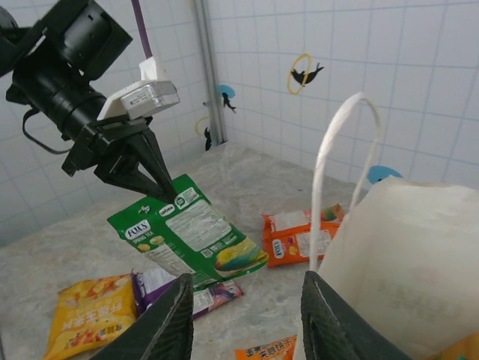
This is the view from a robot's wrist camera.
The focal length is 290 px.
> 4 inches forward along the gripper axis — would that still leave it short of the green packet? Return JSON.
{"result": true}
> Identify whether the green packet is left or right of the gripper in the image. Return JSON.
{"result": "left"}
